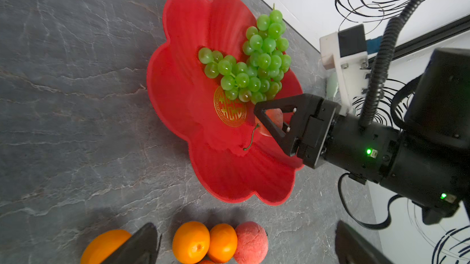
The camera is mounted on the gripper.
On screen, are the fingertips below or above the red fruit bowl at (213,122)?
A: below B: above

A

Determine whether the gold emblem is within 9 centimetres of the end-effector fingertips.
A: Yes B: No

B

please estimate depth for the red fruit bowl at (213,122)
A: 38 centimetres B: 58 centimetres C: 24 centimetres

C

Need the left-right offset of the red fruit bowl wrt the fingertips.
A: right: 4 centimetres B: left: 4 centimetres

B

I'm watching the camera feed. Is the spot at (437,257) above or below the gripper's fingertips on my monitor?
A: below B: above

A

